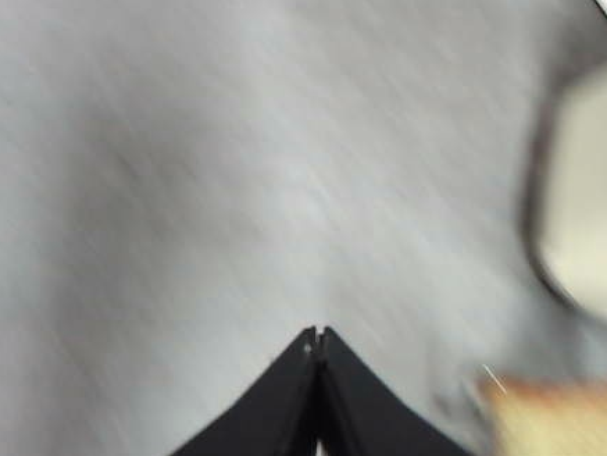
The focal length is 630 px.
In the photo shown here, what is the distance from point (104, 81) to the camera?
1.006 feet

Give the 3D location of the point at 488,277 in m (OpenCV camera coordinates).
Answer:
(0.105, 0.028, 0.356)

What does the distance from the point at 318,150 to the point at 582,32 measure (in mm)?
229

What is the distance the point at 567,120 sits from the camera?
36.8cm

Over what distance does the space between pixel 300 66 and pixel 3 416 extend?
0.729 feet

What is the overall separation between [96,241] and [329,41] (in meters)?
0.172

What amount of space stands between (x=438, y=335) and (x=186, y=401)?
0.136m

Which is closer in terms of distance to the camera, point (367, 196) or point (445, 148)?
point (367, 196)

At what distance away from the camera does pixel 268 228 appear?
31.8cm

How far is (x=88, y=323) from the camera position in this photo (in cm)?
27.8

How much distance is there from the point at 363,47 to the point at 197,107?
10.9 cm

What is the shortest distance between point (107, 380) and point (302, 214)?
122 mm

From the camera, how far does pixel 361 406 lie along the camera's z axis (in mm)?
96

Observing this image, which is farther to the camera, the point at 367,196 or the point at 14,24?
the point at 367,196

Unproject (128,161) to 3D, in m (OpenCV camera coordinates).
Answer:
(-0.083, -0.031, 0.301)

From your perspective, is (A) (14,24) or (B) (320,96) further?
(B) (320,96)

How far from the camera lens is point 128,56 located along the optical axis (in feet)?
1.031

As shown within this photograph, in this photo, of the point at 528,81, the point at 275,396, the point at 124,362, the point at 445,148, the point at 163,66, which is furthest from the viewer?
the point at 528,81

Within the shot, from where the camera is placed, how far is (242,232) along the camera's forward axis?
0.312 metres

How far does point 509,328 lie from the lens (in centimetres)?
35.3

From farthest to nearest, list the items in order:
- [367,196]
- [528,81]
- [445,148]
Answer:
1. [528,81]
2. [445,148]
3. [367,196]

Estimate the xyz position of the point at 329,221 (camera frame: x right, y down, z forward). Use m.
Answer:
(0.014, -0.003, 0.331)

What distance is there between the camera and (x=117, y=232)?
0.955 ft
